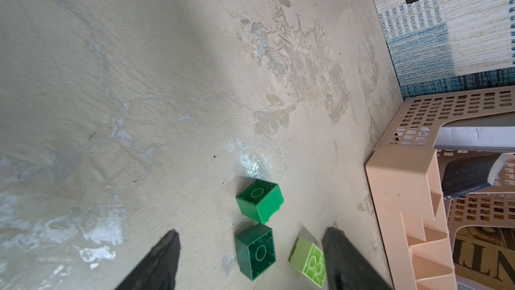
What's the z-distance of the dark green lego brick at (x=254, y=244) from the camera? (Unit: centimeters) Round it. 20 cm.
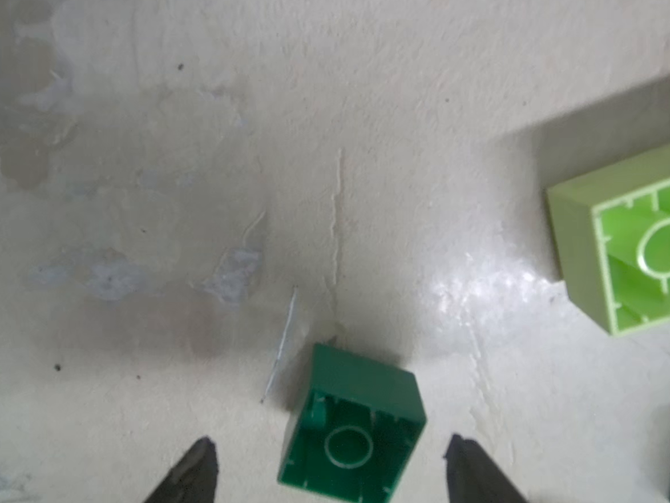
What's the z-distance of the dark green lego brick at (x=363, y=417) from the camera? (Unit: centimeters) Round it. 10 cm.
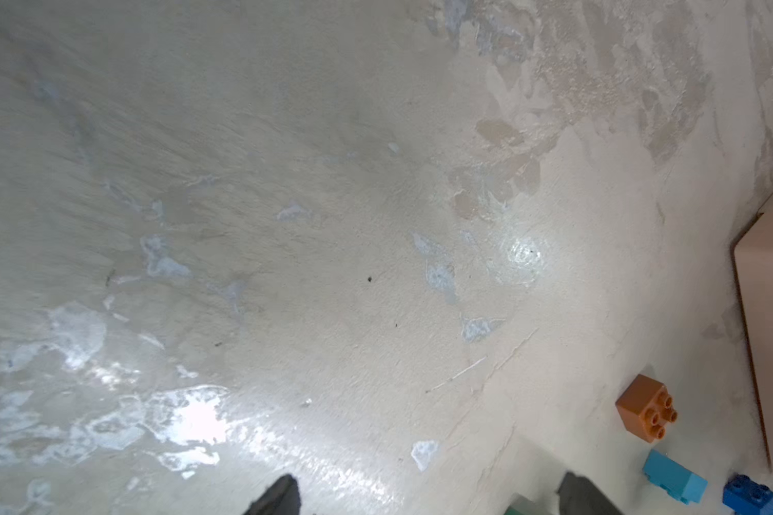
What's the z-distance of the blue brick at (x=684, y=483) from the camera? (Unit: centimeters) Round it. 26 cm.
